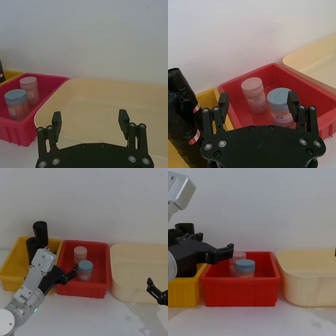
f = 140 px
Input: What's the range from the camera to the pink-lidded jar located at column 253, row 95 in inches?
Output: Close to 12.3 in.
Input: How far does the camera sit from pixel column 264, row 10 in inches?
Output: Estimated at 14.1 in.
Input: distance the pink-lidded jar located at column 253, row 95 and the grey-blue lid located at column 279, row 109
Measure in inches.
Output: Just about 3.3 in.
Input: how far apart pixel column 264, row 10 and pixel column 265, row 6
Measure in inches.
Output: It's about 0.4 in.
Input: how far is pixel column 260, row 39 from pixel column 193, row 77 in real life
Measure in inches.
Output: Roughly 8.0 in.
